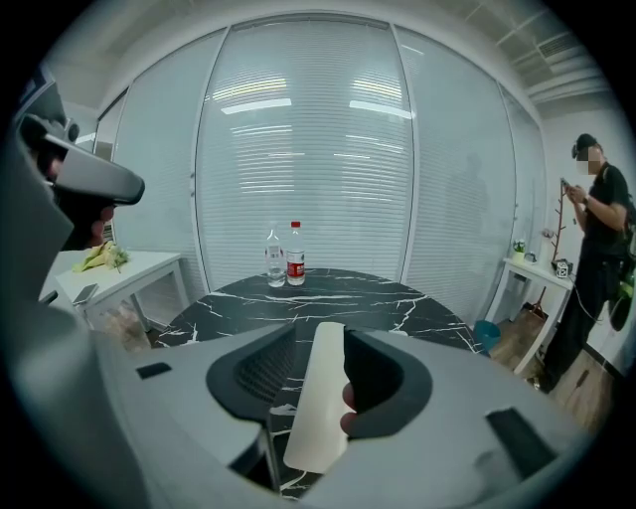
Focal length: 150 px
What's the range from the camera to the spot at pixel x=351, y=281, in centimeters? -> Seen from the camera, the spot at pixel x=351, y=281 lies at a depth of 57cm.
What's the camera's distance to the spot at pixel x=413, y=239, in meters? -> Relative to the camera, the spot at pixel x=413, y=239 sits at a depth of 0.66m.
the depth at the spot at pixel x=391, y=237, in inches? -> Along the camera's viewing axis, the spot at pixel x=391, y=237 is 27in out.
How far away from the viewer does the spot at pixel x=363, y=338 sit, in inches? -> The spot at pixel x=363, y=338 appears at a camera distance of 3in.
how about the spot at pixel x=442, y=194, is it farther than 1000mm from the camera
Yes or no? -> No.
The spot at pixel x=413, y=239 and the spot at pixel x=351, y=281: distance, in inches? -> The spot at pixel x=413, y=239 and the spot at pixel x=351, y=281 are 16in apart.
